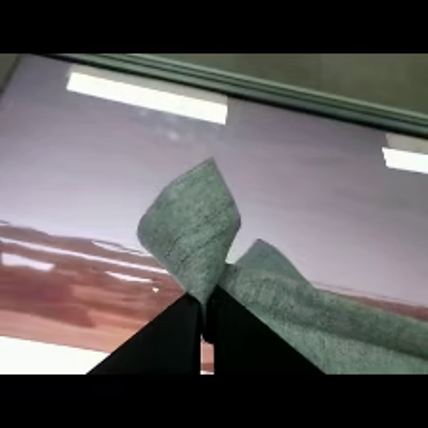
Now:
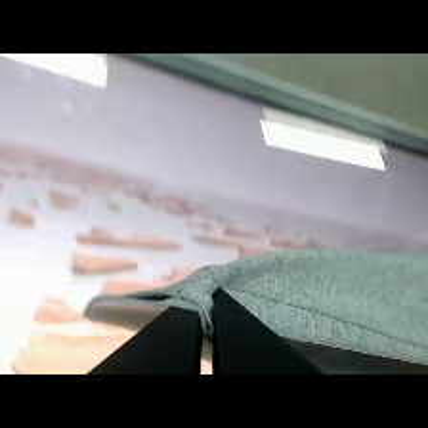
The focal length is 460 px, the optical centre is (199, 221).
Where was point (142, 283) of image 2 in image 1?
hidden
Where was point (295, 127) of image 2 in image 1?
[419, 151]
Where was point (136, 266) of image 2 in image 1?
hidden
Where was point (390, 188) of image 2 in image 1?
out of view
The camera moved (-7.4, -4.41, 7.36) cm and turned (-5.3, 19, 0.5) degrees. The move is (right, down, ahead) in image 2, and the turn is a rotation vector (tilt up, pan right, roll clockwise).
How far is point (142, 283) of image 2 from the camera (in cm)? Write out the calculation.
Match in image 1: hidden, so can't triangulate
Depth by eye ≈ 64.4 cm
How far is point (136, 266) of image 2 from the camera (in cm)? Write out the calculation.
Match in image 1: hidden, so can't triangulate
Depth by eye ≈ 65.5 cm
